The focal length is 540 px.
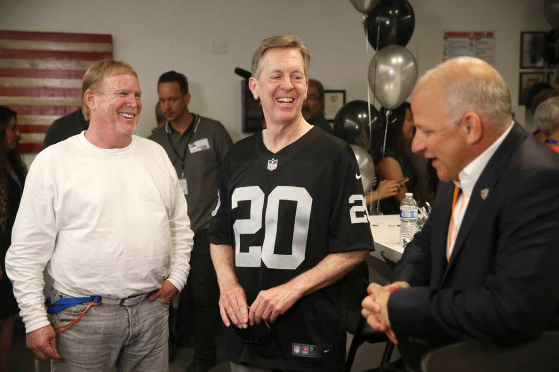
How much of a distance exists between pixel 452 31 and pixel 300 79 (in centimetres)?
438

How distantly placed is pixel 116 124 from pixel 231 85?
324cm

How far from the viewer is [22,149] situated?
4.68m

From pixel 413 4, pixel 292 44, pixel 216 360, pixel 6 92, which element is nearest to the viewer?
pixel 292 44

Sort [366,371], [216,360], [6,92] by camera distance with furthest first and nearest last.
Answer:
[6,92] → [216,360] → [366,371]

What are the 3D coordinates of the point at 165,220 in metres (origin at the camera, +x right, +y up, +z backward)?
(-0.42, -0.13, -1.98)

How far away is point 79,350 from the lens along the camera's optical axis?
1835 millimetres

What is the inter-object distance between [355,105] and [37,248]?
2.62 metres

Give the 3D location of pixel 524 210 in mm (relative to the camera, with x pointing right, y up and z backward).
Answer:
(485, -49, -1059)

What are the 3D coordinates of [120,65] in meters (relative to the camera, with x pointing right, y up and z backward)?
(-0.59, 0.44, -1.97)

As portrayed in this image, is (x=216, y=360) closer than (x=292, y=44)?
No

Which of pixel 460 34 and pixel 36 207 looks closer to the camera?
pixel 36 207

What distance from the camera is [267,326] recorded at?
167 centimetres

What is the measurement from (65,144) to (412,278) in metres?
1.27

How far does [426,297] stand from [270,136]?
0.84m

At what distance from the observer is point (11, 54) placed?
459cm

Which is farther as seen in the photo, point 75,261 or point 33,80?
point 33,80

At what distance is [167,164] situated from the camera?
2.11 meters

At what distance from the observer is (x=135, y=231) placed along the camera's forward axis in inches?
73.6

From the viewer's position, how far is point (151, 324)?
76.8 inches

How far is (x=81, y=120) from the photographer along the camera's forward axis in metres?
3.68

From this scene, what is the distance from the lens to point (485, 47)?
5.62 metres

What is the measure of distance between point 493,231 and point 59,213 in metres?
1.38
